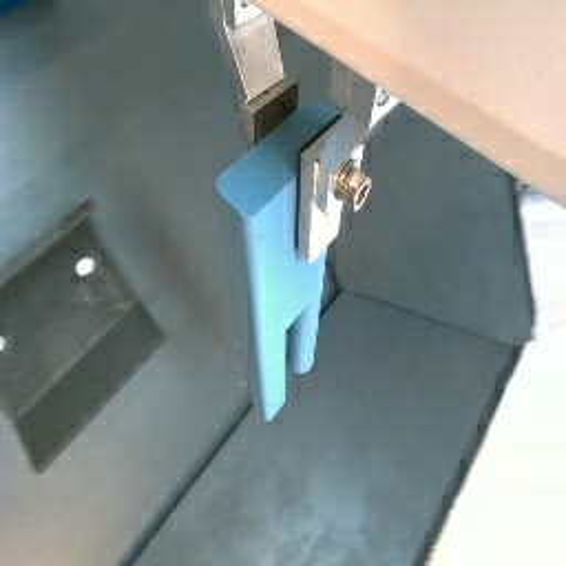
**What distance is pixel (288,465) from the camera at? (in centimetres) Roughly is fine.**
That's 37 cm.

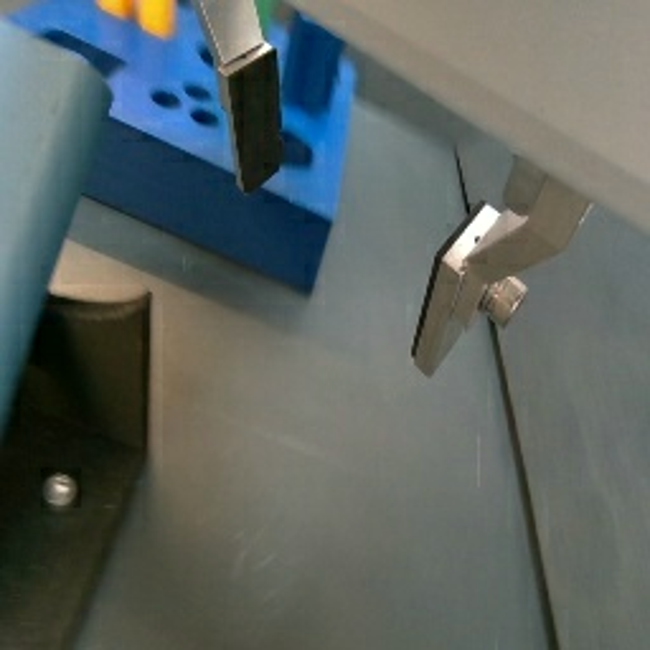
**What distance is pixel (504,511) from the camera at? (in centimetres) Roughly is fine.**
That's 23 cm.

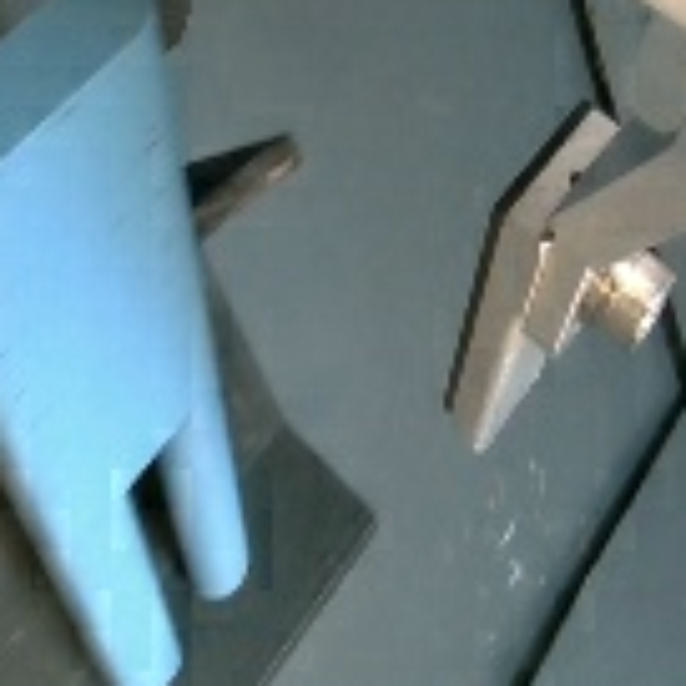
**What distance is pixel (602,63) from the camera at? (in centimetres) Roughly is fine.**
That's 37 cm.

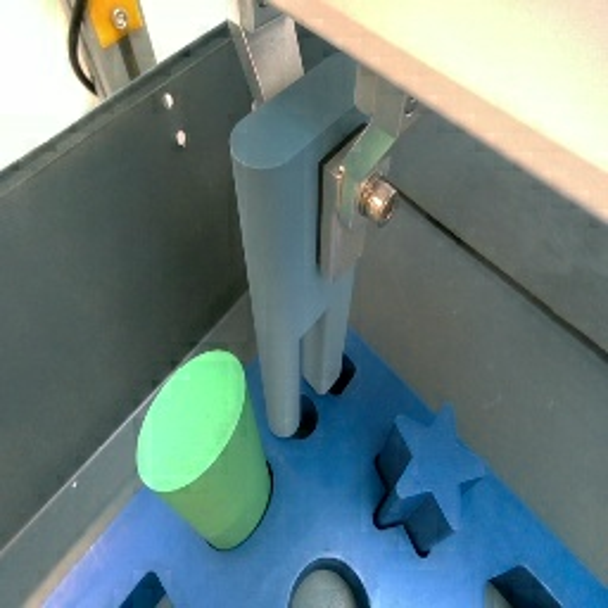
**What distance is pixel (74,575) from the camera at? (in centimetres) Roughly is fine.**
That's 19 cm.

